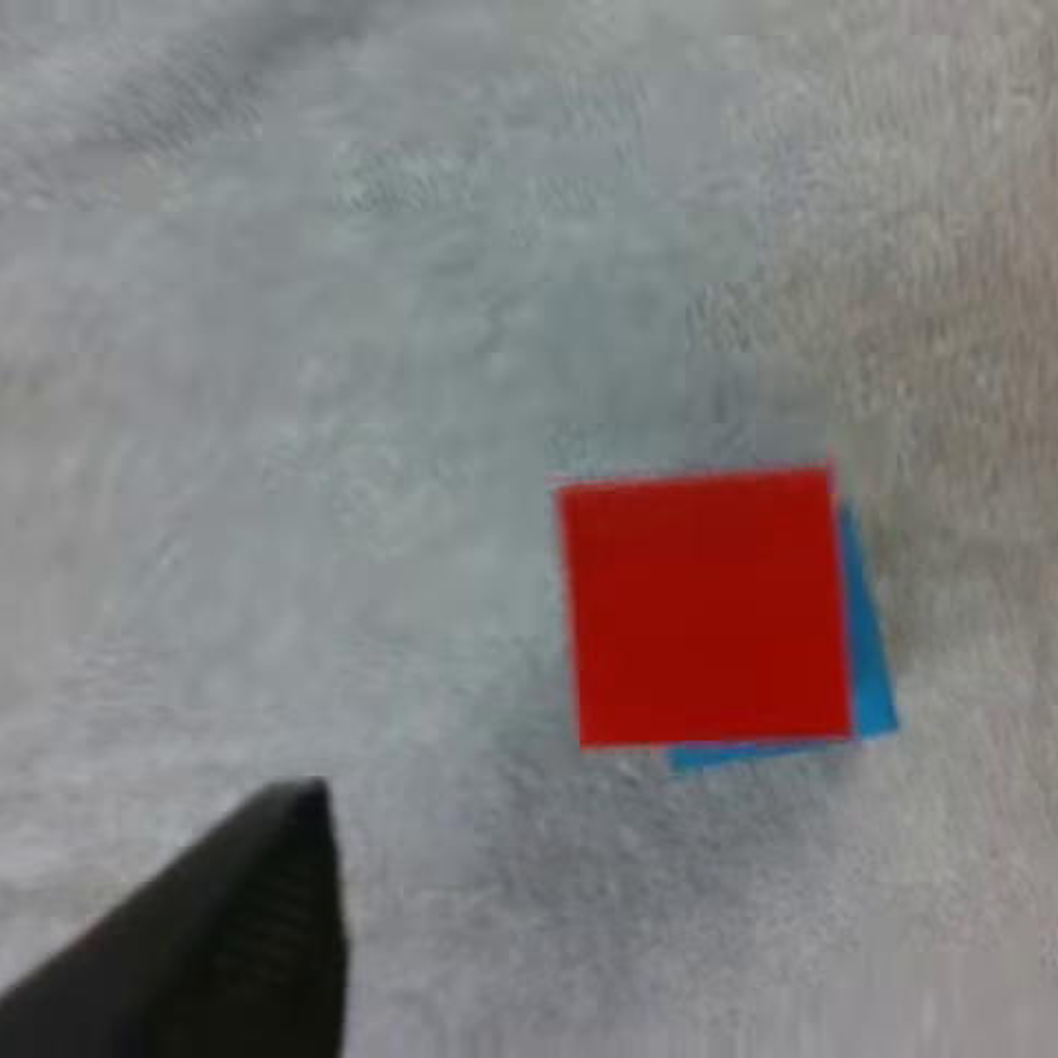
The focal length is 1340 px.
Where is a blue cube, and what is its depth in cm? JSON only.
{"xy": [873, 664], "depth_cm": 22.0}
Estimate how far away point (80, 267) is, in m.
0.257
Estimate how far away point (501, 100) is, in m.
0.247
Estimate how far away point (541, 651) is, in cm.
25.8
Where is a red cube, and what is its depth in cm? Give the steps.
Position in the image: (704, 607)
Edge pixels: (571, 620), (843, 601)
Size in the image = √((843 − 571)² + (620 − 601)²) = 273 px
True size ≈ 3.7 cm
Distance = focal length × true size / size in the image = 1340 × 3.7 / 273 = 18.2 cm
